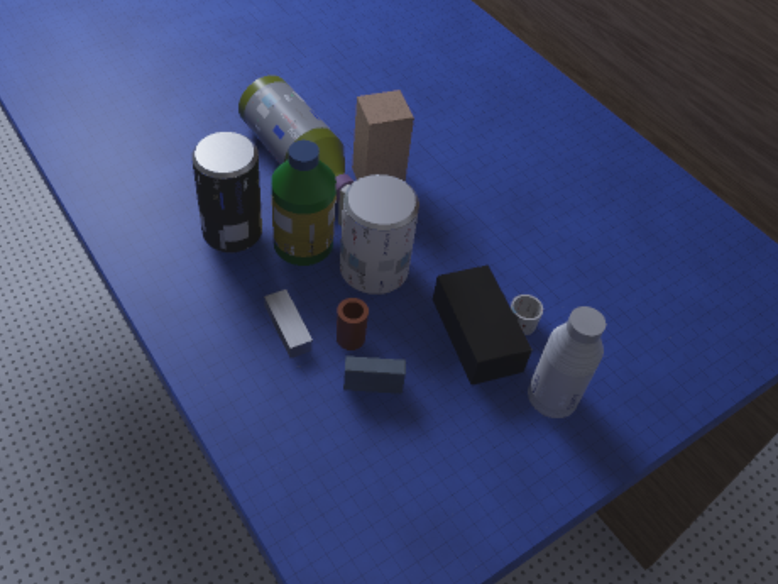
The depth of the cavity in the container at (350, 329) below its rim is 0.042 m.
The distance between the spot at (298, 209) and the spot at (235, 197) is 0.065 m.
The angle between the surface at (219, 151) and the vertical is 90 degrees.
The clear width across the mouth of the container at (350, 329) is 0.020 m.
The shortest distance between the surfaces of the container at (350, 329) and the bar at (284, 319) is 0.027 m.
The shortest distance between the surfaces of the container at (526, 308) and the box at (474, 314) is 0.007 m.
